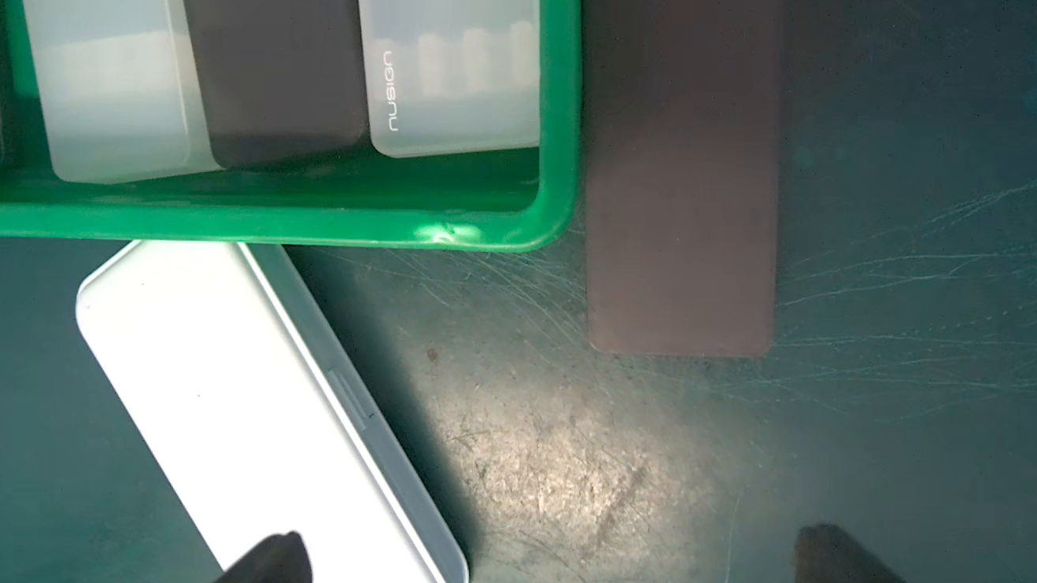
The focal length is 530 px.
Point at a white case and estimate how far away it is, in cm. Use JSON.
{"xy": [204, 326], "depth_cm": 22.0}
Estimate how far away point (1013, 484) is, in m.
0.204
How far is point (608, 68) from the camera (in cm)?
18.4
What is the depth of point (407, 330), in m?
0.236
